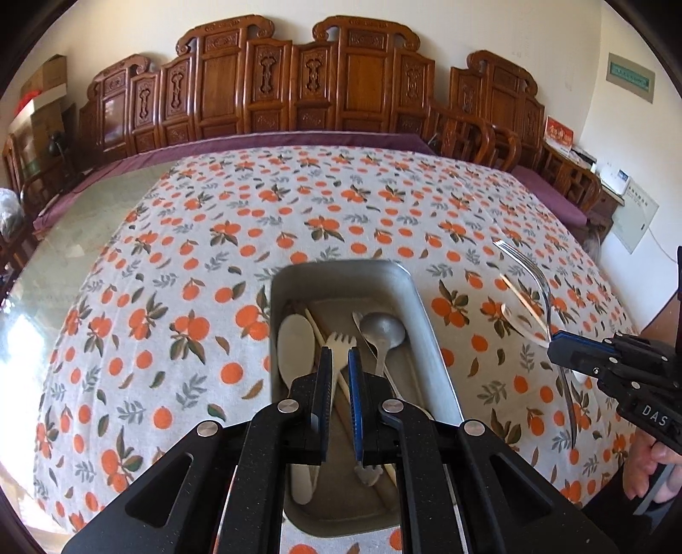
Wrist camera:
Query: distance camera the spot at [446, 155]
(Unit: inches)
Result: Roughly 36.9 inches from the viewpoint.
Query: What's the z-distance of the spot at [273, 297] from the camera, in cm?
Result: Looks like 20.7 centimetres.
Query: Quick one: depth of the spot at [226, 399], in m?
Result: 0.192 metres.
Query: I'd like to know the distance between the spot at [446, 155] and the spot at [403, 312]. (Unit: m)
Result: Just about 0.988 metres.
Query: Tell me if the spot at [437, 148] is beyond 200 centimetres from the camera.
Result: Nope
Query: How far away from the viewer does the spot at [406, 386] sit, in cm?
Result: It's about 21.3 centimetres away.
